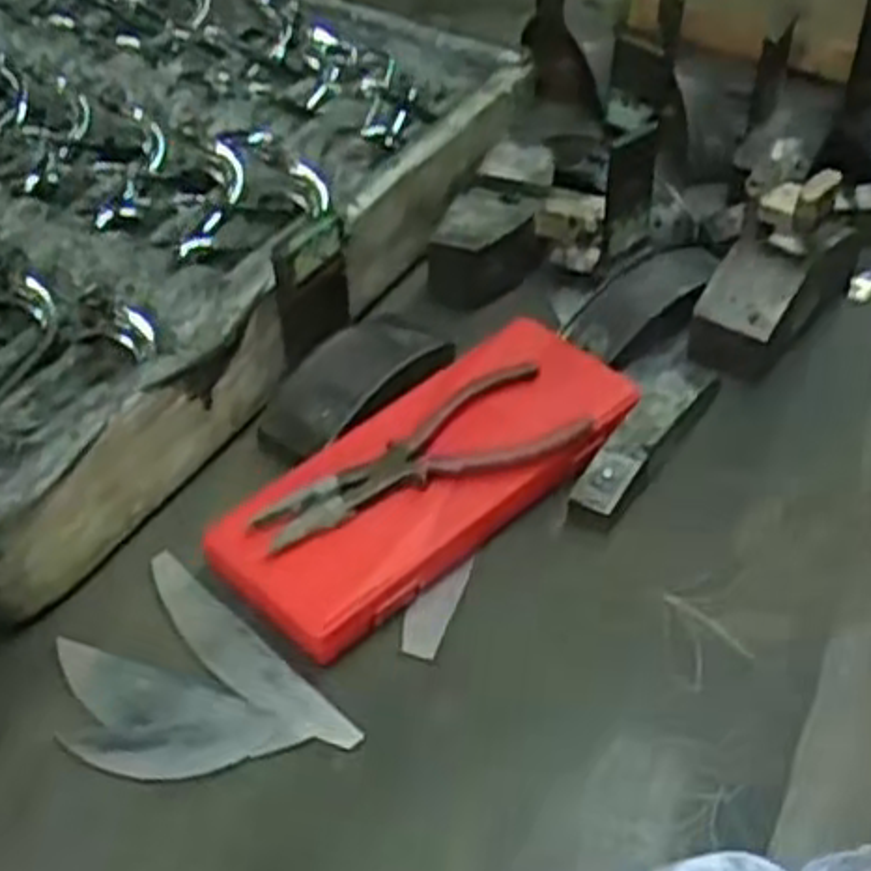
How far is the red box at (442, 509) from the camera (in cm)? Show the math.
Edge pixels: (255, 611), (591, 353)
Real span ≈ 23.5 cm
Span in pixels = sqrt((591 - 255)^2 + (611 - 353)^2) = 424 px
Focal length ≈ 1280 px
Distance from the camera = focal length * real span / span in pixels = 1280 * 23.5 / 424 = 70.9 cm
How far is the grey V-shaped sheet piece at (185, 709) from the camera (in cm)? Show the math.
Edge pixels: (151, 558), (355, 748)
Real span ≈ 13.7 cm
Span in pixels = sqrt((355 - 151)^2 + (748 - 558)^2) = 279 px
Distance from the camera = focal length * real span / span in pixels = 1280 * 13.7 / 279 = 62.9 cm
